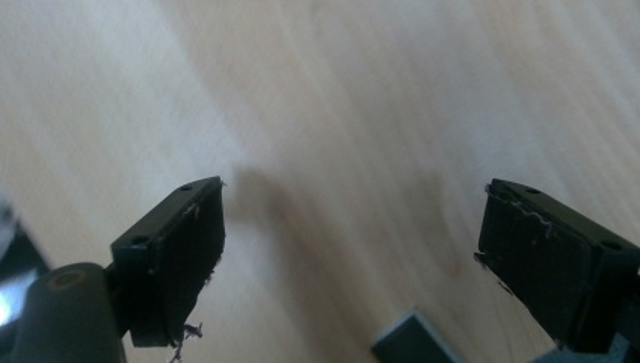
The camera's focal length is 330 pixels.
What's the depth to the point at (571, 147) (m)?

Depth: 0.118 meters.

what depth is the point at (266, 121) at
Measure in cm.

Roughly 12.1 centimeters from the viewpoint.

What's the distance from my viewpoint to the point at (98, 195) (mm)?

About 126 millimeters.

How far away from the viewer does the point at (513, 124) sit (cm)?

11.7 centimeters, roughly.

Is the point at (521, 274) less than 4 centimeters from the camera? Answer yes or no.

no

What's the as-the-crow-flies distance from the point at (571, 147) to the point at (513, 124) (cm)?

About 2.3 centimeters, straight-line.

